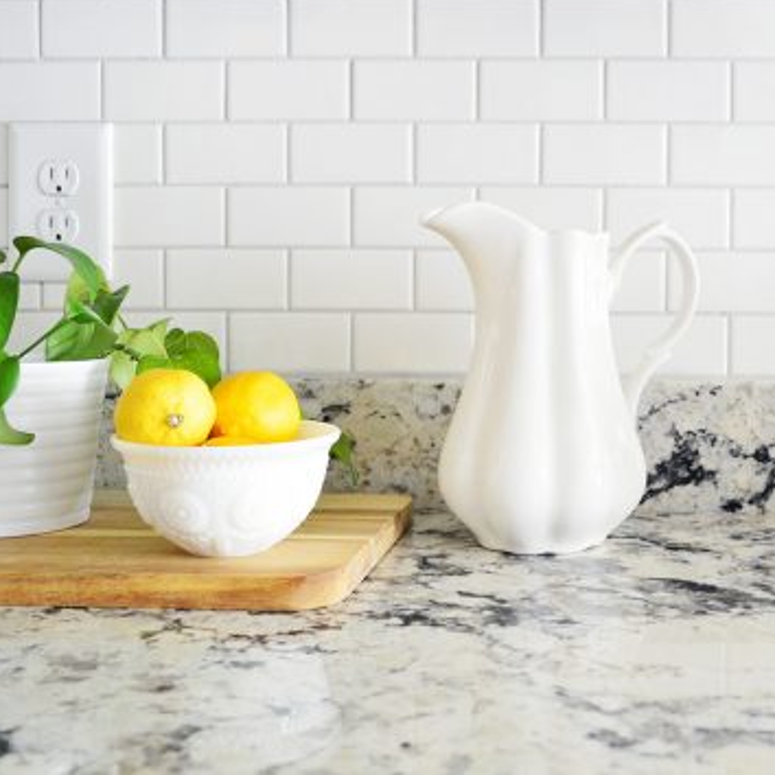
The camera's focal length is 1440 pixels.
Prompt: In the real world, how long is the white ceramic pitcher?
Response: 21.9 cm

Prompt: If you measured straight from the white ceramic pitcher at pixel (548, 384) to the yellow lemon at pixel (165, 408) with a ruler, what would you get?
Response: 25.3 cm

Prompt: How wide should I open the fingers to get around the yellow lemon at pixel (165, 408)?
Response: 6.4 cm

